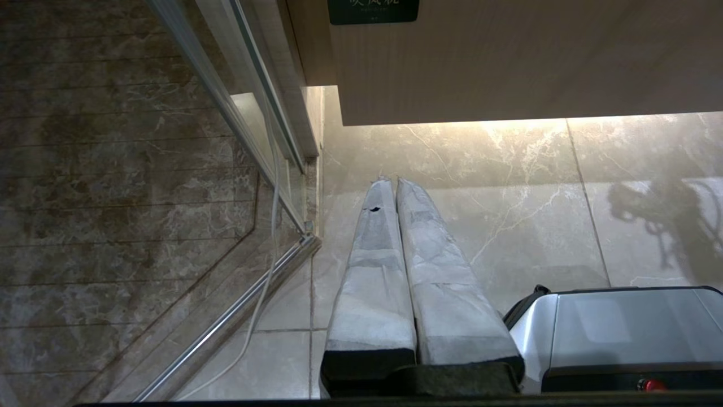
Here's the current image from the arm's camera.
depth reading for the surface at <84, 223> (centimetres)	75
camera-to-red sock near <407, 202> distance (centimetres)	Not in view
depth to the surface at <606, 173> (centimetres)	78
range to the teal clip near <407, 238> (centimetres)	Can't see any teal clip
